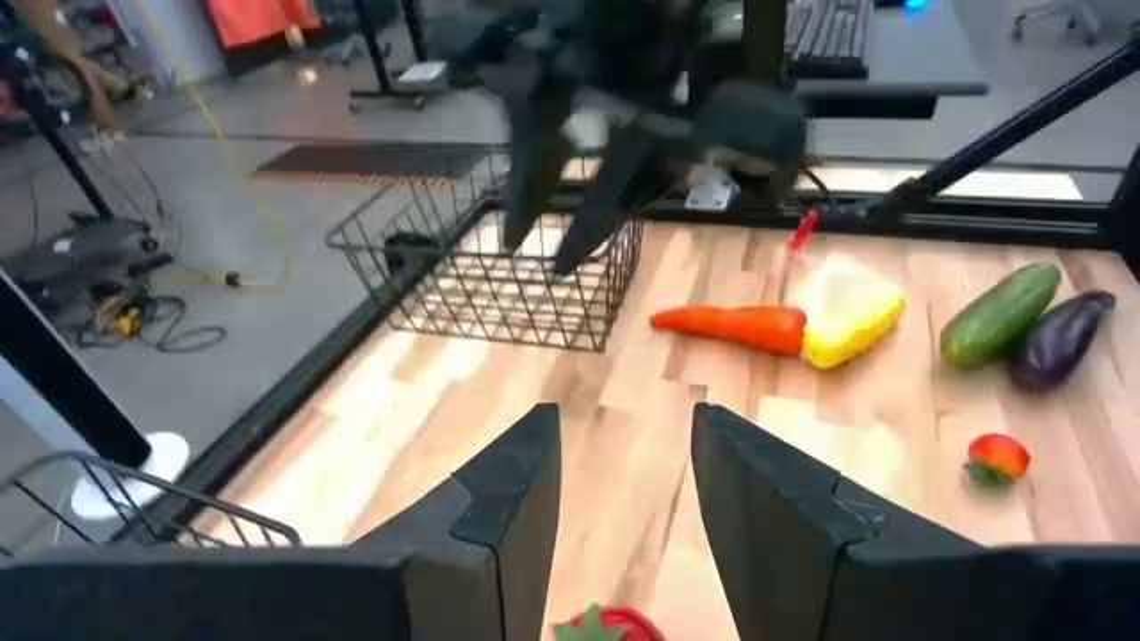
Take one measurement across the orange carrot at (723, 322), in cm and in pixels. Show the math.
Physical span ≈ 13.7 cm
Edge pixels: (655, 314), (801, 332)
Apparent span = √((801 − 655)² + (332 − 314)²) = 147 px
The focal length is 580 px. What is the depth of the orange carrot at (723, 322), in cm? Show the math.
Distance from the camera = focal length × physical span / apparent span = 580 × 13.7 / 147 = 54.1 cm
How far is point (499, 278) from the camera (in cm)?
67.2
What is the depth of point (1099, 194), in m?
0.64
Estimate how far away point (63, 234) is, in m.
2.81
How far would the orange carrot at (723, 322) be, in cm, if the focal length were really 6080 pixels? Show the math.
Distance from the camera = focal length × physical span / apparent span = 6080 × 13.7 / 147 = 566.6 cm
